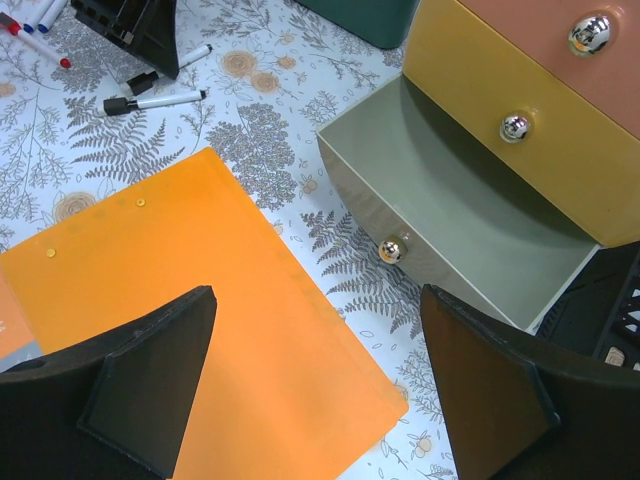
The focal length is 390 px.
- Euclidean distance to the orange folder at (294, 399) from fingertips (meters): 0.205
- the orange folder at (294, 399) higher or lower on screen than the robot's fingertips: lower
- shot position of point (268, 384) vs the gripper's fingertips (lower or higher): lower
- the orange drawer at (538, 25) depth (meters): 0.230
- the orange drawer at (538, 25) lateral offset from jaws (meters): 0.130 right
